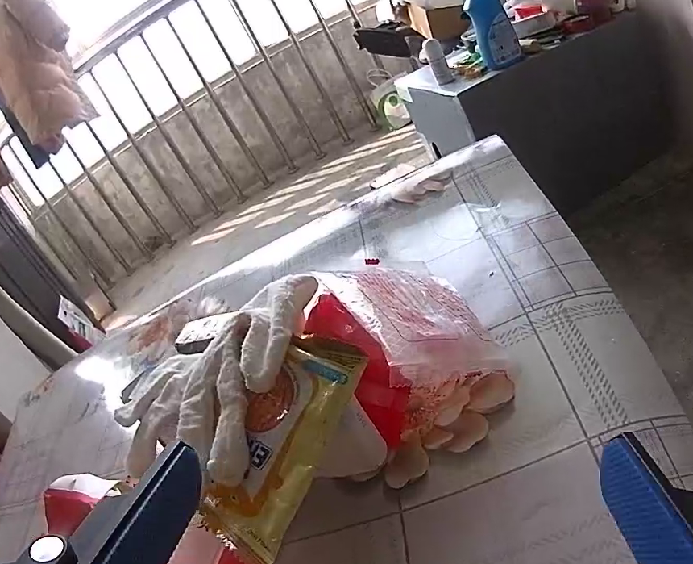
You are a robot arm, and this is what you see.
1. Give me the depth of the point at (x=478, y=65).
0.973 m.
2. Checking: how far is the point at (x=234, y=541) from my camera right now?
0.201 m.
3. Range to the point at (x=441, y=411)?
0.263 m.
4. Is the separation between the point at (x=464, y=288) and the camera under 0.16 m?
No.
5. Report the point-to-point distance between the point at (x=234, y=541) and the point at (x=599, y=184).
1.188 m.
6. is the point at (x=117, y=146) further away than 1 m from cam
Yes.
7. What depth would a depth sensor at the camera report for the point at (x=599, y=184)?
1.104 m.
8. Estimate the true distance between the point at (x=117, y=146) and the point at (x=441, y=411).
2.426 m.
